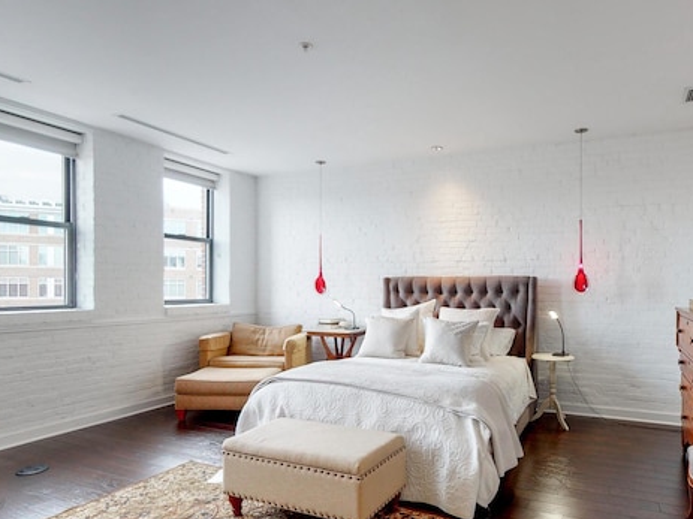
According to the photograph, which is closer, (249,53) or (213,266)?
(249,53)

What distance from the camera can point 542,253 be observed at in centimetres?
503

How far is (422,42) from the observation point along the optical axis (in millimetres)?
3028

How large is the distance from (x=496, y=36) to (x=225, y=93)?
1999mm

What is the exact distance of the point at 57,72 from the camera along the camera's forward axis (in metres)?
3.56

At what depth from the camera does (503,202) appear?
5.24 meters

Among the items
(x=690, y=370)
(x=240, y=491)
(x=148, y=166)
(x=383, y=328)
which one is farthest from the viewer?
(x=148, y=166)

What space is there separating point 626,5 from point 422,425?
2483 mm

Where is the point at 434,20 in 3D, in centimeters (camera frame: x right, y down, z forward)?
(48, -129, 277)

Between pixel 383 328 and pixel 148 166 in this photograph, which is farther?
pixel 148 166

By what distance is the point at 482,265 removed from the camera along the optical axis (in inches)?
208

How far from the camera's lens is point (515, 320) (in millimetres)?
4823

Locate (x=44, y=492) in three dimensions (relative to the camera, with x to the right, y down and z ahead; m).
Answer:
(-1.84, 1.43, 3.07)

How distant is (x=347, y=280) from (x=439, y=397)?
3230 millimetres

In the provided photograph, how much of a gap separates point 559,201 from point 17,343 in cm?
499

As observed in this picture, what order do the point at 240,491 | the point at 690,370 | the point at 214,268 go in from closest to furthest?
the point at 240,491, the point at 690,370, the point at 214,268

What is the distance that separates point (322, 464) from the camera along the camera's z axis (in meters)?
2.44

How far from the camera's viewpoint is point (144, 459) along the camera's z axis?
366 cm

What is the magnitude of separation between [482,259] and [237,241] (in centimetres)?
303

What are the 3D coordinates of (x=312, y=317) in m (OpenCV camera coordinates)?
(-0.42, 0.74, 6.28)

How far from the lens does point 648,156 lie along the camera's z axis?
4640mm

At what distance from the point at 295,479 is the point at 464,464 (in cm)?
93

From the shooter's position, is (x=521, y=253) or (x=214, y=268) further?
(x=214, y=268)
